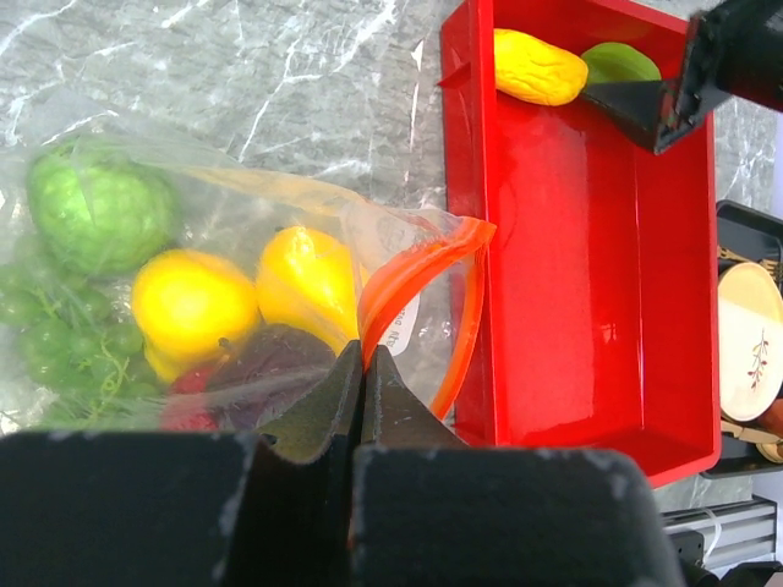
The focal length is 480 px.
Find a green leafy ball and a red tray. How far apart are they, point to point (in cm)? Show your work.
Green leafy ball: at (104, 210), depth: about 24.4 cm
Red tray: at (596, 347), depth: about 50.3 cm
Gap in the image plane: about 37.7 cm
Depth gap = 50.3 - 24.4 = 25.9 cm
Distance = sqrt(gap in the image plane^2 + depth gap^2) = sqrt(37.7^2 + 25.9^2) = 45.7 cm
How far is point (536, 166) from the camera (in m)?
0.461
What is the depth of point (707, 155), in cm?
46.6
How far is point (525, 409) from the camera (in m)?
0.458
